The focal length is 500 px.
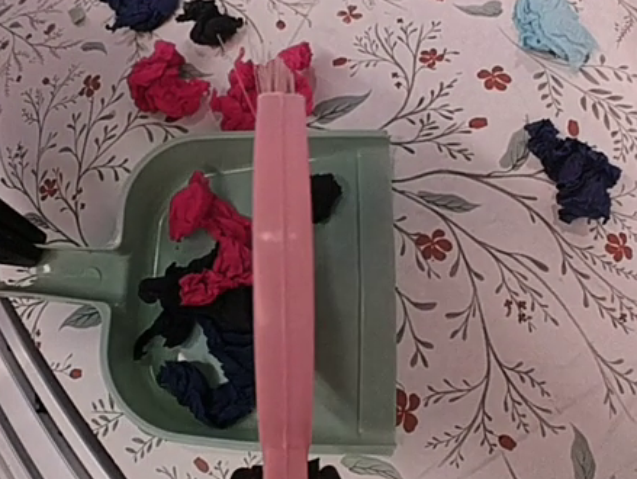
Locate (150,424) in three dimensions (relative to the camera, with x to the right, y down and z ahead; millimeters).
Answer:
(-68, 77, 186)

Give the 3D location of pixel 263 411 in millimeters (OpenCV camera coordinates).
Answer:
(-9, 28, 77)

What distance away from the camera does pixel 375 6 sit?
26.7cm

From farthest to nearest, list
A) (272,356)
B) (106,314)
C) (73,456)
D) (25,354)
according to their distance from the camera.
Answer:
(25,354) > (73,456) > (106,314) > (272,356)

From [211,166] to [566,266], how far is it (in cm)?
17.5

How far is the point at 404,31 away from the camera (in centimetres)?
25.7

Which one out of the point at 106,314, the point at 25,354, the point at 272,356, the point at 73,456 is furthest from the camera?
the point at 25,354

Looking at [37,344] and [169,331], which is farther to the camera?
[37,344]

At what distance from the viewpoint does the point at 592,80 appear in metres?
0.224

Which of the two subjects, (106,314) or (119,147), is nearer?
(106,314)

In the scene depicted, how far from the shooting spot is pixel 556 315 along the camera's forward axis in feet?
0.646

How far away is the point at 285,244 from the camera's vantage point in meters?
0.076

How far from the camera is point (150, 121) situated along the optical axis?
276mm

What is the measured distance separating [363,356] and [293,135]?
13.4 cm

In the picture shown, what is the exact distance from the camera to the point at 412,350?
0.207 m

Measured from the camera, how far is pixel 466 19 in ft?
0.824

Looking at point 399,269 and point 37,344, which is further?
point 37,344

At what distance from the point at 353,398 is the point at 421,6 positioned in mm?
214

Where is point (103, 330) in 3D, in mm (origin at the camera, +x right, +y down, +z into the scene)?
(-93, 40, 198)

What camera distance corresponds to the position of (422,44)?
252 millimetres

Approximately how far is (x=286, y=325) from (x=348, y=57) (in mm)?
217

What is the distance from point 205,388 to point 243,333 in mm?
31

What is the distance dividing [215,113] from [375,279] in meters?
0.131
